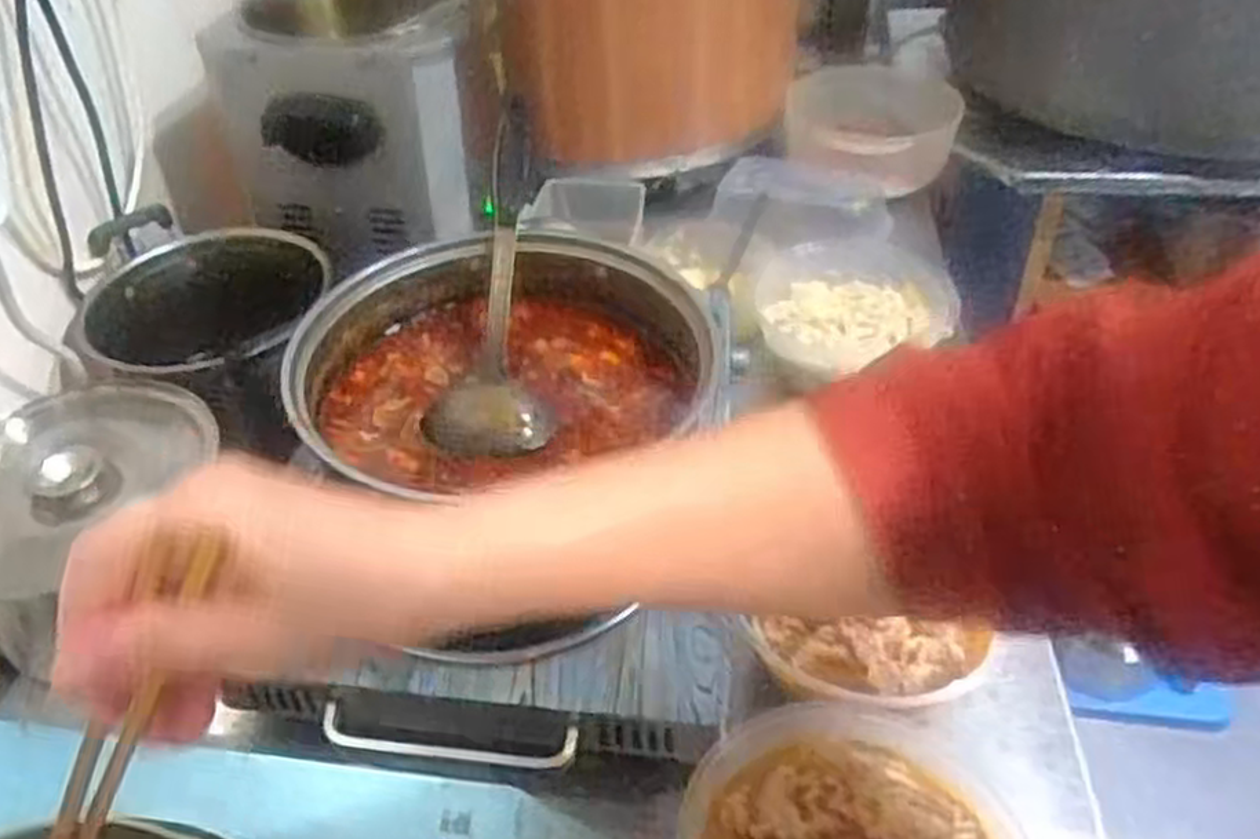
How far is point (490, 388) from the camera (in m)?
0.62
